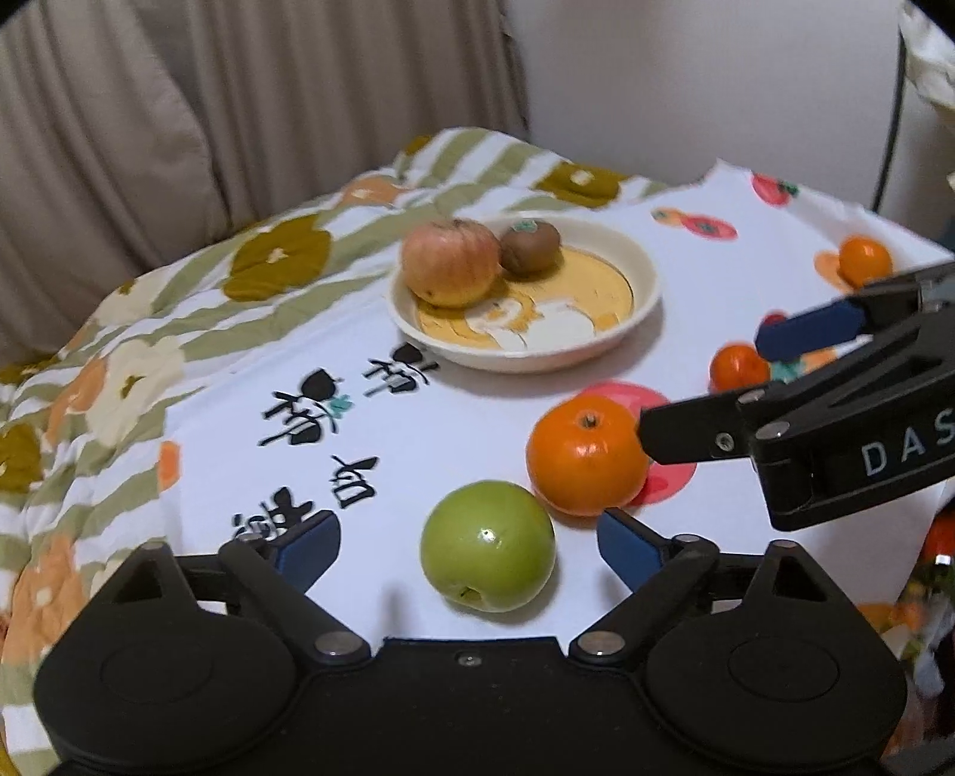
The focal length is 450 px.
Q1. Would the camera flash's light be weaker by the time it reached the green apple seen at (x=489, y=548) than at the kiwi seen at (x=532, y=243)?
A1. No

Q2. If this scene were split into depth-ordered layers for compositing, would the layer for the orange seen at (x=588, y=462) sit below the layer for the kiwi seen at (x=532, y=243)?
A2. No

